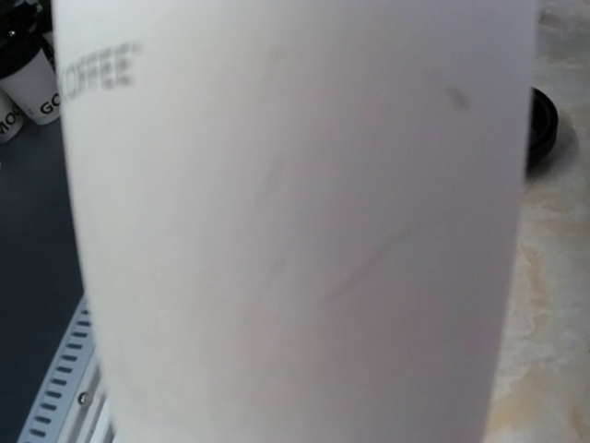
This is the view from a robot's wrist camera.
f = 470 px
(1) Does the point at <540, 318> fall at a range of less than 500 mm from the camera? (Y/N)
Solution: Y.
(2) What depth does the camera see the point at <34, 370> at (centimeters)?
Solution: 35.8
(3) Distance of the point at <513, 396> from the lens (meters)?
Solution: 0.250
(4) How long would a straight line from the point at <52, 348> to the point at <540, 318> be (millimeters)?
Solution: 377
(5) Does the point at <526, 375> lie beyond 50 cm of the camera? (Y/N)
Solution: N.
